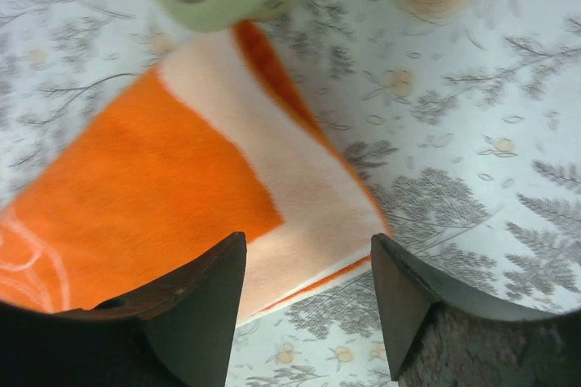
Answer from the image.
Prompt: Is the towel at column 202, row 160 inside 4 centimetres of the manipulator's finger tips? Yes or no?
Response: no

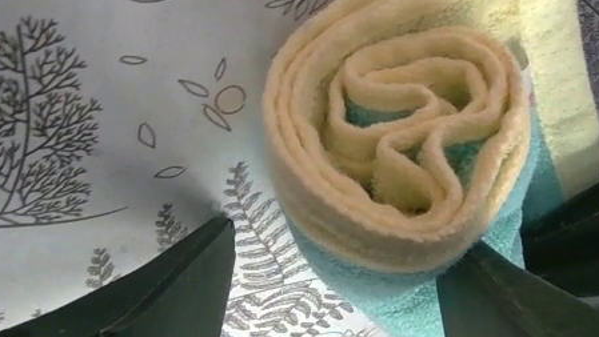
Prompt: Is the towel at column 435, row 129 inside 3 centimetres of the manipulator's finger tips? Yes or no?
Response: no

